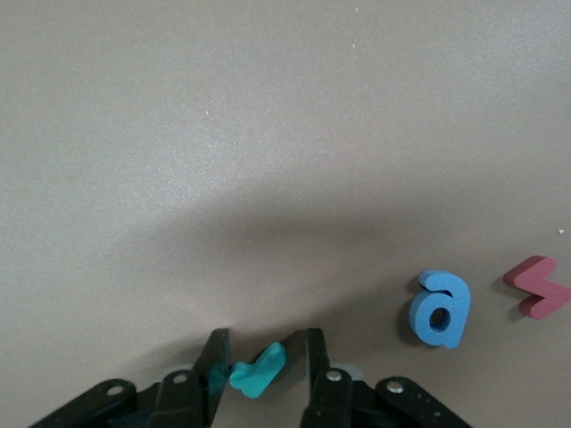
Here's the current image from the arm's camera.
Looking at this photo, what's the depth of the dark red letter at (538, 286)? A rough figure will do. 16cm.
How far away from the viewer does the blue round letter at (440, 308) sit? A rough figure will do. 16cm.
Checking: how far is the spot at (81, 209) from my camera right now? A rough figure will do. 15cm.
is the camera less than 20cm away from the spot at (67, 112)
Return a boolean. True
Taking 30cm as the threshold, is the spot at (313, 310) beyond it from the camera? Return a boolean. False
What's the as-the-crow-flies distance from the dark red letter at (538, 286) to the blue round letter at (440, 308)? A rough figure will do. 4cm.
Estimate, in the real 3D scene, the distance from the spot at (313, 310) to the spot at (496, 255). A rough figure will do. 9cm.
